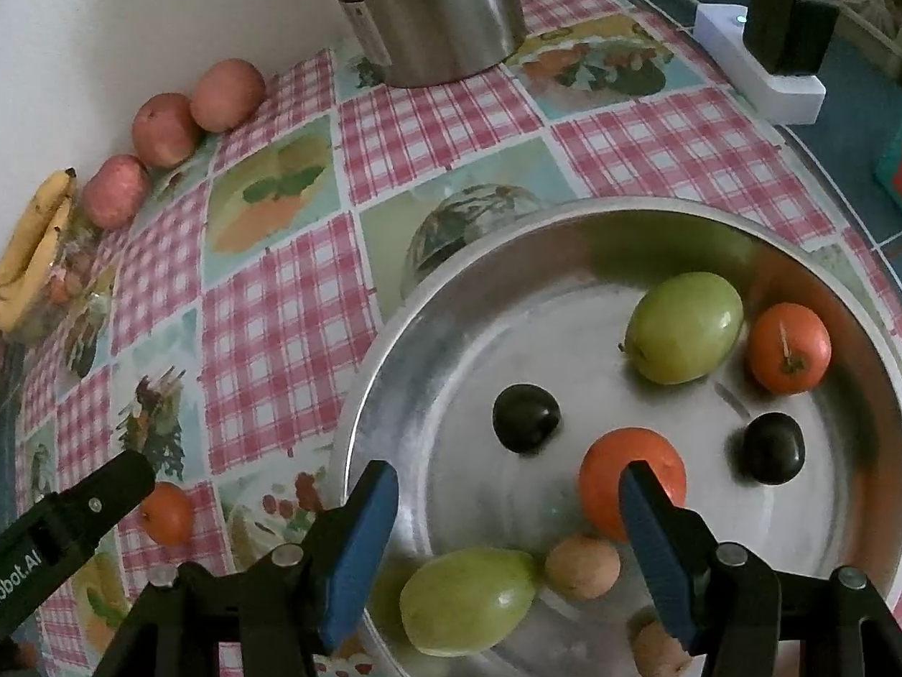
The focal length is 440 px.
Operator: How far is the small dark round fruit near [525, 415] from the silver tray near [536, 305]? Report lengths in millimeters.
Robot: roughly 53 mm
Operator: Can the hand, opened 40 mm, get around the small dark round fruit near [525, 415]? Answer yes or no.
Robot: yes
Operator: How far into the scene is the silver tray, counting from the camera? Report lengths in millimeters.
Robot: roughly 194 mm
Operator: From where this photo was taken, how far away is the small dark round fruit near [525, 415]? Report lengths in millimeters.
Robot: roughly 166 mm
